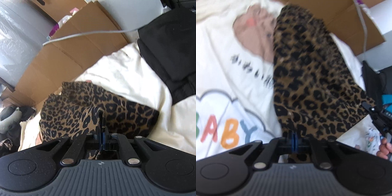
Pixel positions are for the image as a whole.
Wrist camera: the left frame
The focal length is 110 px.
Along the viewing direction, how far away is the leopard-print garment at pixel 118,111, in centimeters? The depth is 23.1 centimeters.
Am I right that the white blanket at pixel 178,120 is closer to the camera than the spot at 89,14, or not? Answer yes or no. yes
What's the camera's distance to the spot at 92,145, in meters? The spot at 92,145 sits about 0.092 meters away.
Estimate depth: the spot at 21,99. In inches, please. It's about 28.3 inches away.
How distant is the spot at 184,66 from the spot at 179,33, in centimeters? They're about 11.1 centimeters apart.
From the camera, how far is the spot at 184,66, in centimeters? Roughly 15.2 centimeters from the viewpoint.
